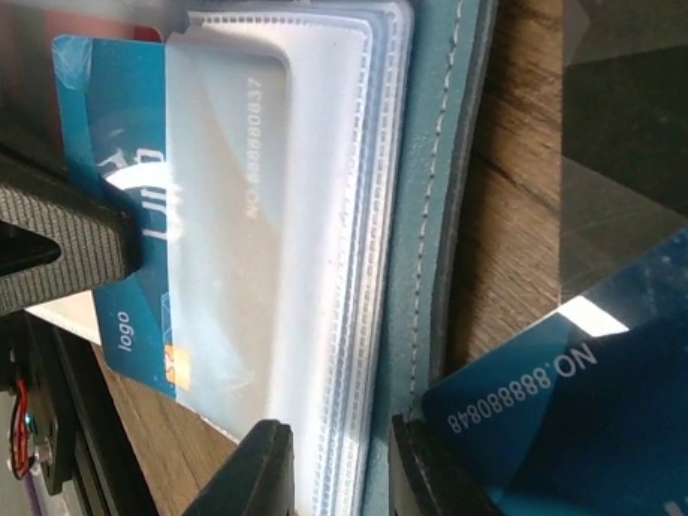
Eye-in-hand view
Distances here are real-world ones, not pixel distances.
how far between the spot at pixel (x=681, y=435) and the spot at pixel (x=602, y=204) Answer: 1.1 inches
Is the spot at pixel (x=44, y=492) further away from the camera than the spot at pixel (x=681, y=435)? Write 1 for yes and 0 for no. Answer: 1
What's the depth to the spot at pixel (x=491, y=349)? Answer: 3.4 inches
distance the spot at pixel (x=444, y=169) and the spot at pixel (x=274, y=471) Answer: 1.9 inches
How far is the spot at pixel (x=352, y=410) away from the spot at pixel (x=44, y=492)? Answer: 13.4 inches
